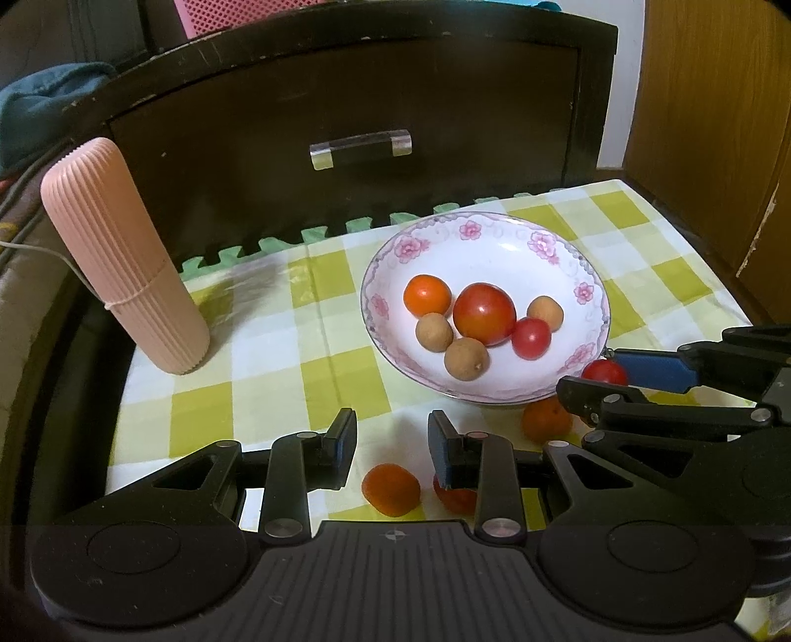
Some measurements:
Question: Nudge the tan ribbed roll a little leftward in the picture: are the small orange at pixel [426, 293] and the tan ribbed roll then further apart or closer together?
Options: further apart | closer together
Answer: further apart

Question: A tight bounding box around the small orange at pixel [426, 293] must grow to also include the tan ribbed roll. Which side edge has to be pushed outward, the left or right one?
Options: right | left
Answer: left

